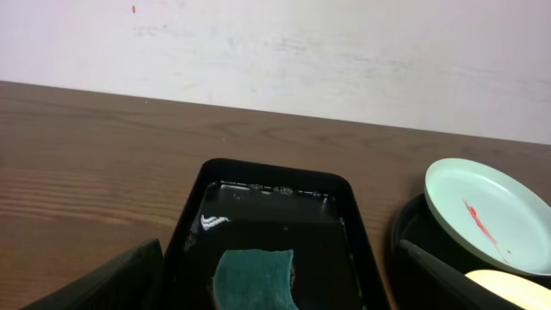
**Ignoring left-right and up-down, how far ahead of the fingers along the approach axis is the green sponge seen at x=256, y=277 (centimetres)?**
10.9cm.

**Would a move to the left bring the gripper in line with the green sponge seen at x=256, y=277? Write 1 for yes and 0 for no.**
1

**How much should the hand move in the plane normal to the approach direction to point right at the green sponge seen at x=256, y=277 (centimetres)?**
1.8cm left, 13.9cm down.

